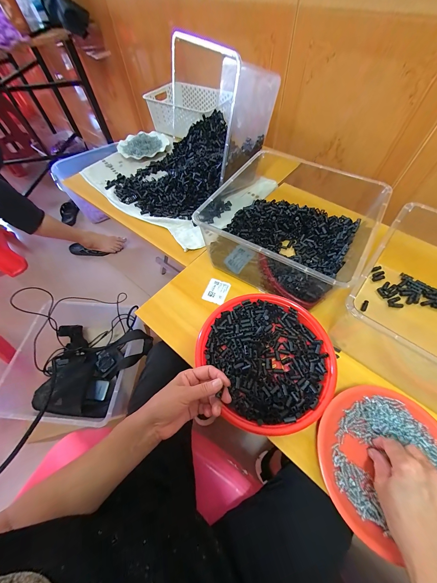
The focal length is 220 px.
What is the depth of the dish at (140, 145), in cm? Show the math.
Edge pixels: (117, 150), (169, 139)
True size ≈ 18.7 cm
Apparent size = √((169 - 117)² + (150 - 139)²) = 53 px
Depth = focal length · true size / apparent size = 220 · 18.7 / 53 = 77.6 cm
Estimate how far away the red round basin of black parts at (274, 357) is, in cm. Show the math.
Edge pixels: (269, 295), (269, 436)
True size ≈ 26.1 cm
Apparent size = 436 - 295 = 141 px
Depth = focal length · true size / apparent size = 220 · 26.1 / 141 = 40.7 cm
